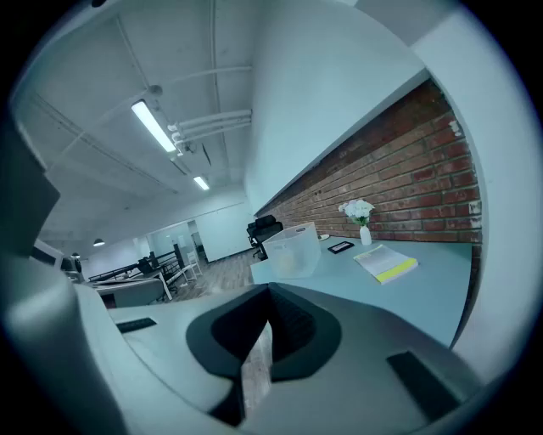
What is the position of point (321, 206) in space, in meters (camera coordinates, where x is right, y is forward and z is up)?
(0.479, 1.189, 0.089)

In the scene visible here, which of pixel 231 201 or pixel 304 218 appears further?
pixel 231 201

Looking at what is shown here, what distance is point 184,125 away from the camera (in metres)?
1.398

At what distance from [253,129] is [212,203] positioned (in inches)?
150.56

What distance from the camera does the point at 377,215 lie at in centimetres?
64.4

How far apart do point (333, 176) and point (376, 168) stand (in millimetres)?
367

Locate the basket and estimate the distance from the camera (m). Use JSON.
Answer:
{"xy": [293, 250], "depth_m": 0.625}

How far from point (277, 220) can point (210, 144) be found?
2.300 m

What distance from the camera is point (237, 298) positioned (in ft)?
0.254

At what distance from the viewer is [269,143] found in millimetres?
1560

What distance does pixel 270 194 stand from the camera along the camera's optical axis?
2184 mm

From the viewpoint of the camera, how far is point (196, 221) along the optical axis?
191.16 inches

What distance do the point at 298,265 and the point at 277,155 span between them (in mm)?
1298

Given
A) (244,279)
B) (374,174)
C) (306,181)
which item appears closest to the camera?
(374,174)

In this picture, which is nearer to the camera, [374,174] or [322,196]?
[374,174]

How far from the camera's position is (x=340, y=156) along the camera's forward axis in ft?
2.583

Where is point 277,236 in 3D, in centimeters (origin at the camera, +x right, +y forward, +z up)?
(4.3, 88.5, -14.4)

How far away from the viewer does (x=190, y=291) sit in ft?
8.520
